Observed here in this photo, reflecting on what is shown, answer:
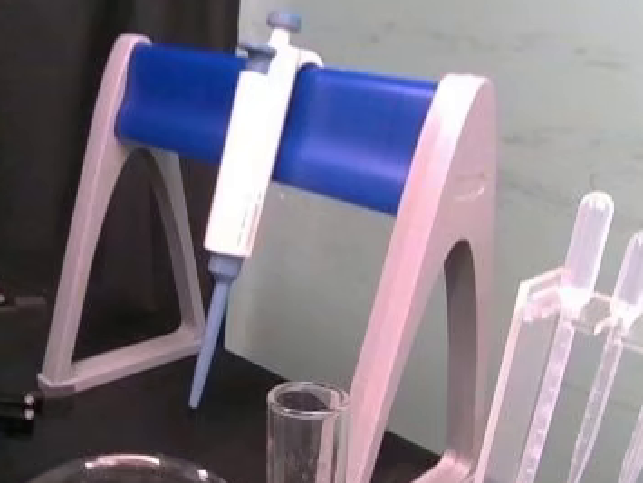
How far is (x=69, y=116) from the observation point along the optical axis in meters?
0.85

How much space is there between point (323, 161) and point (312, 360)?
64.5 centimetres

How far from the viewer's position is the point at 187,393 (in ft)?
1.91

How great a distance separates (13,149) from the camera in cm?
81.8

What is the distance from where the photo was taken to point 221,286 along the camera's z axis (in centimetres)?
42.3

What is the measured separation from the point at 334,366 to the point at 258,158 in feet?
2.06

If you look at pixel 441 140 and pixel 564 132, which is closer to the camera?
pixel 441 140

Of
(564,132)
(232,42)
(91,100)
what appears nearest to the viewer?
(564,132)

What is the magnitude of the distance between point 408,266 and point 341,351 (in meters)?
0.64

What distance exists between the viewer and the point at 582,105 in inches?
28.52

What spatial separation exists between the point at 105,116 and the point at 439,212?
28.5 cm

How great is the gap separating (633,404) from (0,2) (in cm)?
78.2

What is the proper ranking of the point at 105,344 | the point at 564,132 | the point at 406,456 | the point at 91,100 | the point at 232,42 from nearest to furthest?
the point at 406,456 → the point at 105,344 → the point at 564,132 → the point at 91,100 → the point at 232,42

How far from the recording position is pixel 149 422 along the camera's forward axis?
533mm

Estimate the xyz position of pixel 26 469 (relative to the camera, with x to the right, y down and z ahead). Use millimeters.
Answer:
(-201, 155, 457)

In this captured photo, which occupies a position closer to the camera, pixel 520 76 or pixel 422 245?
pixel 422 245

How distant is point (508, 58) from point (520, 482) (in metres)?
0.50

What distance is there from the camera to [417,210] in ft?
1.16

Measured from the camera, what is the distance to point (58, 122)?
84.2 cm

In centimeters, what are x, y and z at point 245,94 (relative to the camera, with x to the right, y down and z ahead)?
(-4.3, -8.0, 40.0)

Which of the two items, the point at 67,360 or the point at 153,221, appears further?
the point at 153,221

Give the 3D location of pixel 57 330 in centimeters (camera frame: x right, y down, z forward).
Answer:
(-21.0, 7.0, 54.5)

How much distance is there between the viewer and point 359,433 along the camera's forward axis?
0.37m
